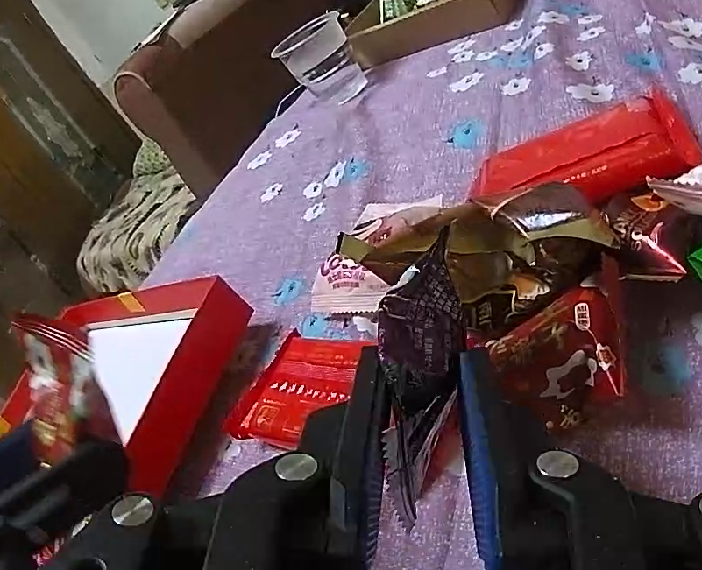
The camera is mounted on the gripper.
Input: Guess how far pixel column 72, row 376 is from the lens. A rough figure will do.
Output: 0.14 metres
Input: what depth is pixel column 278, row 482 at
A rough figure will do.
Output: 0.08 metres
Input: quick check: pixel column 484, row 246 or pixel column 167, row 533 closer to cam?
Output: pixel column 167, row 533
Input: Determine whether pixel column 33, row 49 or pixel column 606, row 387 is closer to the camera.
Output: pixel column 606, row 387
Input: What's the distance between pixel column 49, row 92 and pixel column 72, row 376? A rough figure will do.
Output: 3.43 metres
Input: Looking at this photo, what's the depth of pixel column 49, row 92? A rough figure will do.
Output: 2.81 metres
